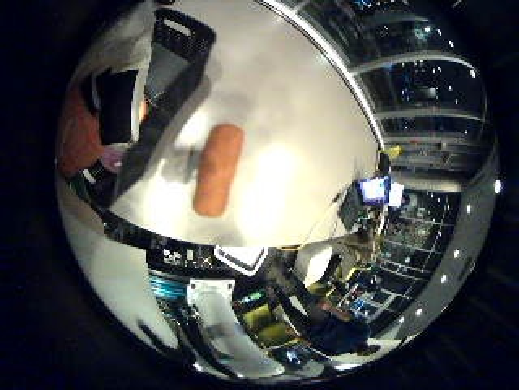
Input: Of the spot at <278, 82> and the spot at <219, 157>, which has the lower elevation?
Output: the spot at <278, 82>
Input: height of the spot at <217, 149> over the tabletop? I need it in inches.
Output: ~2.9 in
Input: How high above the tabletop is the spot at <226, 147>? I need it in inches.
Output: ~3.0 in
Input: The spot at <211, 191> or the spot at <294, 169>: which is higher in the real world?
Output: the spot at <211, 191>
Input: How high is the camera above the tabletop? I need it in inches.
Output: ~12.8 in
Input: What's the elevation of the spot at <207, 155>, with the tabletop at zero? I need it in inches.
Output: ~2.6 in
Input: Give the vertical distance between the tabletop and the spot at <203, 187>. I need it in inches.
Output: ~2.9 in
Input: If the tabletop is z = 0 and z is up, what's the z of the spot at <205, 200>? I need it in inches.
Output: ~3.1 in
